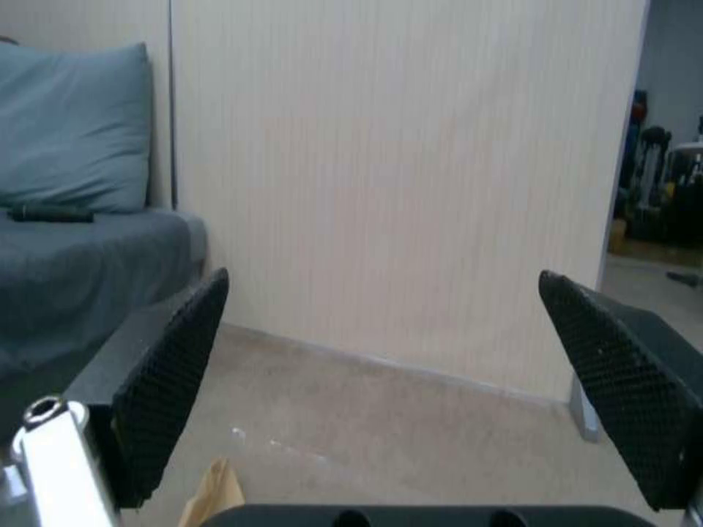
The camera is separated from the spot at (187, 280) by 1140 mm.
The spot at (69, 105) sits 1055 mm from the camera.
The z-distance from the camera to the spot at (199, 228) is 1183 mm.
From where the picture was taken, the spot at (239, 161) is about 1142 mm away.
